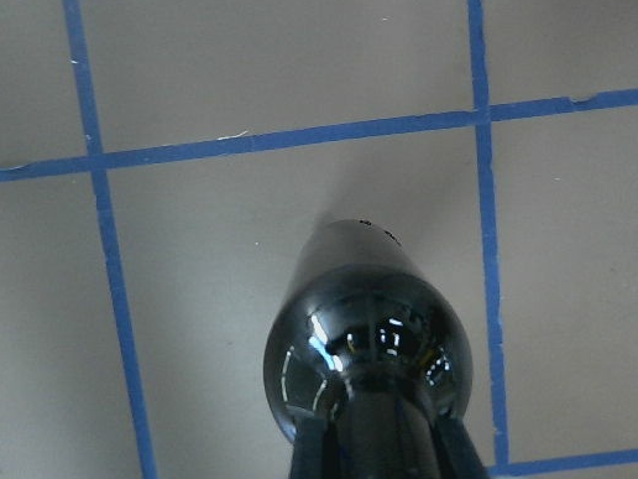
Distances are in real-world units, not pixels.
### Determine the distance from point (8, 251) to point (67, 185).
6.0 cm

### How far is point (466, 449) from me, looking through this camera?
13.7 cm

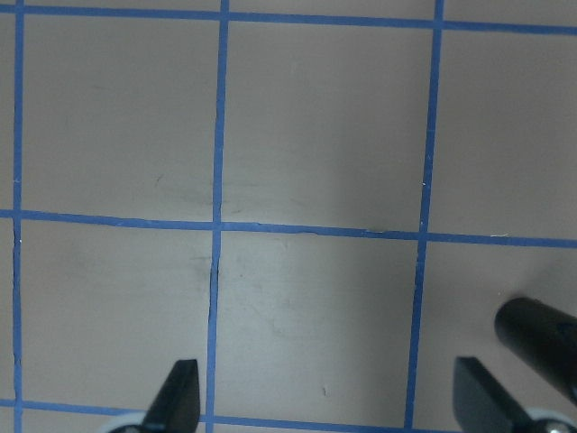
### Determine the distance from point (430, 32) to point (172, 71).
29.6 cm

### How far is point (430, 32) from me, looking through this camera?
46.7 cm

